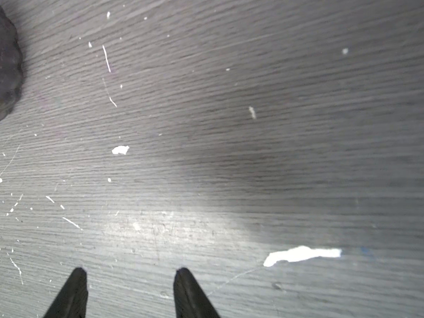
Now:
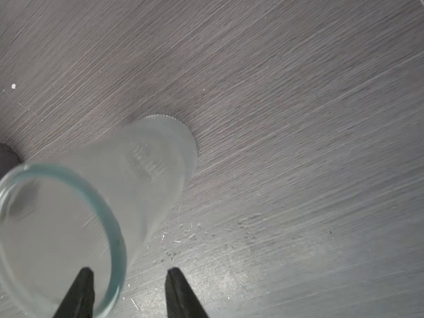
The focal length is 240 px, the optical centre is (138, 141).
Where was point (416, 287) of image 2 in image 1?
out of view
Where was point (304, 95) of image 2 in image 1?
out of view
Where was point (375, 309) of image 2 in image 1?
out of view
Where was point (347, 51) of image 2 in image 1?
out of view
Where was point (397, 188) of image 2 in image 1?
out of view
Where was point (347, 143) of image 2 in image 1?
out of view
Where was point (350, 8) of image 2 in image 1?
out of view
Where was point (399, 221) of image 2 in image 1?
out of view
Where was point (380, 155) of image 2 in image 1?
out of view
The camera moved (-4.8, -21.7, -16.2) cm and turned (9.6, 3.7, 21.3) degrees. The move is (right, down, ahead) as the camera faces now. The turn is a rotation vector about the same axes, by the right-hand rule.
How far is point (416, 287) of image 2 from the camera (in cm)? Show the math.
Match in image 1: out of view, so can't triangulate
Depth by eye: about 21.9 cm
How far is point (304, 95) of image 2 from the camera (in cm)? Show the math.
Match in image 1: out of view, so can't triangulate
Depth by eye: about 23.2 cm
